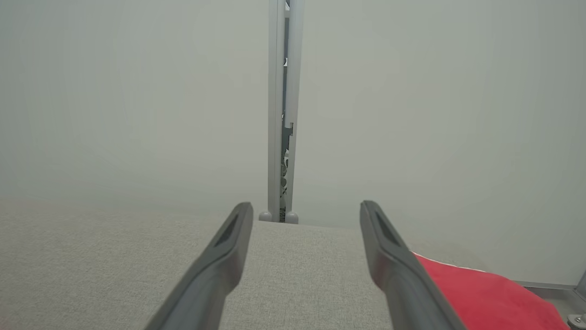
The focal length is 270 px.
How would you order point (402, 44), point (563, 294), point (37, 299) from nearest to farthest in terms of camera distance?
point (37, 299) → point (402, 44) → point (563, 294)

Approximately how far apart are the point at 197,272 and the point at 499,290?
36.5 centimetres

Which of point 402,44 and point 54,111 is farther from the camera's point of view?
point 54,111

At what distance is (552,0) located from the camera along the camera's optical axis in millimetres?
551

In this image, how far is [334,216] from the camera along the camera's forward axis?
75.6 cm

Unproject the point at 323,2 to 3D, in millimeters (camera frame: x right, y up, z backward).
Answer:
(70, 363, -621)

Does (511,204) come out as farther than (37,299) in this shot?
Yes

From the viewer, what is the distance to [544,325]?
243 millimetres

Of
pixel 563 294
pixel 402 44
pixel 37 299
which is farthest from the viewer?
pixel 563 294

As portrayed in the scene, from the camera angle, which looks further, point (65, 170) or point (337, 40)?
point (65, 170)

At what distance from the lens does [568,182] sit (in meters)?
0.636

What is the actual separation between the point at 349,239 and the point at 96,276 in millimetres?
345

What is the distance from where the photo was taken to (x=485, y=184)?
2.197ft

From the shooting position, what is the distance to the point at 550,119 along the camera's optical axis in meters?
0.608

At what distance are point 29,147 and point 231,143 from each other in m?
0.599

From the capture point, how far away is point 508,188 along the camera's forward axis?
66.2 cm

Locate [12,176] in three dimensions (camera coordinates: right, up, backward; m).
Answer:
(-0.849, -0.034, -0.804)

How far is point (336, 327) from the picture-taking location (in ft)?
0.832

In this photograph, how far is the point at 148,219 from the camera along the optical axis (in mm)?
460

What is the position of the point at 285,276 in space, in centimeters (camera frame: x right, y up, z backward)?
(-0.9, -13.9, -32.4)

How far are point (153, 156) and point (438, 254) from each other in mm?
721

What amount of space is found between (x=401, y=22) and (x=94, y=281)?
722mm

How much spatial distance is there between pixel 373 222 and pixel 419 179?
2.212ft
